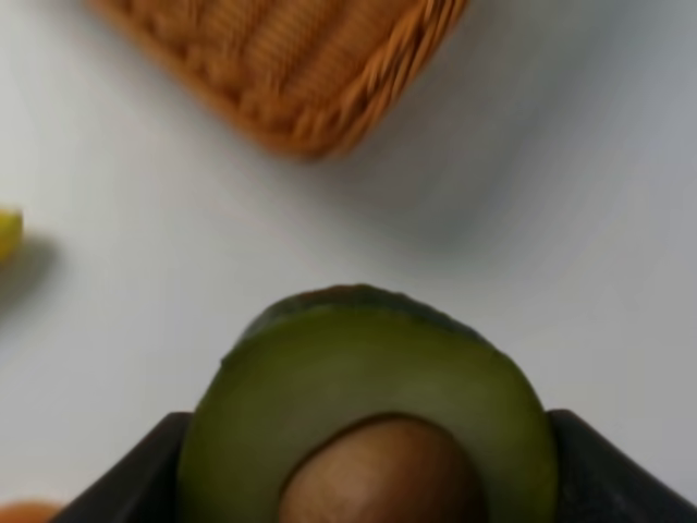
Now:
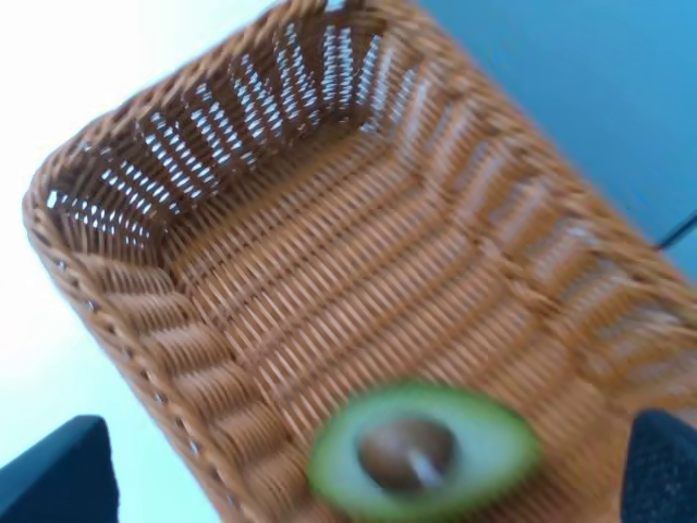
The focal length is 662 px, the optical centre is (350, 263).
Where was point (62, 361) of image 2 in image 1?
out of view
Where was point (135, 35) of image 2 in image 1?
out of view
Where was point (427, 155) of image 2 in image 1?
out of view
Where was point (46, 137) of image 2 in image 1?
out of view
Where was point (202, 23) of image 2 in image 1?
out of view
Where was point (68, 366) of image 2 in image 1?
out of view
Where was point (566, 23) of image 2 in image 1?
out of view
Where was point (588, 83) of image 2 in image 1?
out of view
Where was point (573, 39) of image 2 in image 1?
out of view
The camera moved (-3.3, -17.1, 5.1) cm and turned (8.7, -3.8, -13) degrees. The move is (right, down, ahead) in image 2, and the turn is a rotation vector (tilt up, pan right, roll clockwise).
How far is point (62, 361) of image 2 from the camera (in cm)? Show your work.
Same point in image 1: out of view, so can't triangulate
Depth by eye ≈ 32.1 cm
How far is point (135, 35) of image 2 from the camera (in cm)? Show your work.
Same point in image 1: out of view, so can't triangulate
Depth by eye ≈ 36.9 cm
